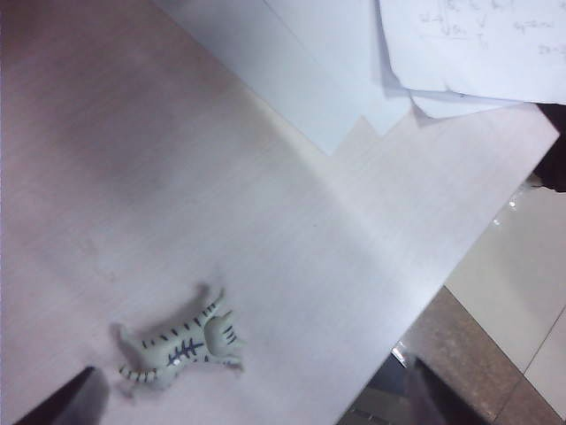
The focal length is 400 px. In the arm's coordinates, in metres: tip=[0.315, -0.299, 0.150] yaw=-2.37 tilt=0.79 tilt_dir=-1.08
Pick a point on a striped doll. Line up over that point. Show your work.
Striped doll: at (181, 345)
Going straight down, the gripper lands at: (210, 343)
Gap right in the picture ≈ -0.013 m
Gap up in the picture ≈ -0.002 m
Picture right, in the arm's axes = (cos(yaw), sin(yaw)) = (cos(-2.37), sin(-2.37)) = (-0.717, -0.697)
Picture up, in the arm's axes = (-sin(yaw), cos(yaw)) = (0.697, -0.717)
Move = gap right × picture right + gap up × picture up = -0.013 × (-0.717, -0.697) + (-0.002) × (0.697, -0.717) = (0.008, 0.010) m
Target = tip + move = (0.315, -0.299) + (0.008, 0.010) = (0.323, -0.289) m
Distance to move = √(0.008² + 0.010²) = 0.013 m
Lined up already (within 0.02 m)? 0.013 < 0.02, so yes
